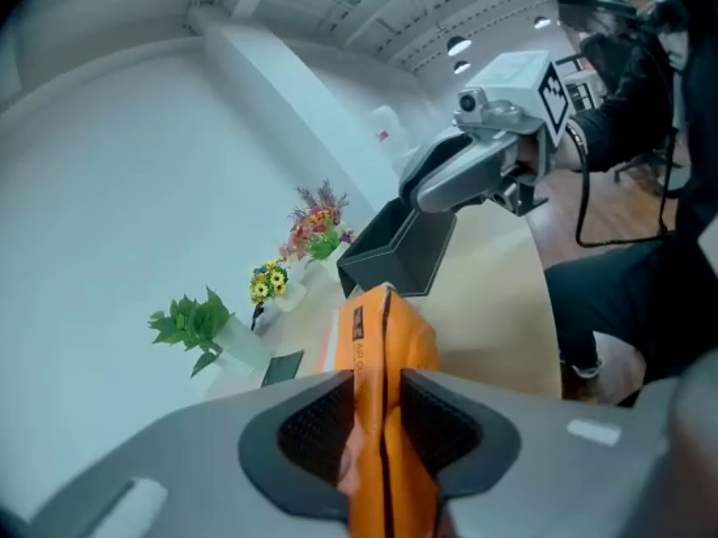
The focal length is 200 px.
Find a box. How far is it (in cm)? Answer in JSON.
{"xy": [401, 247], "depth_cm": 24.5}
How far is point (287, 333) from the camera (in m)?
0.47
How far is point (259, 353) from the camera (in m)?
0.42
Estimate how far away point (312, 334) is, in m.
0.40
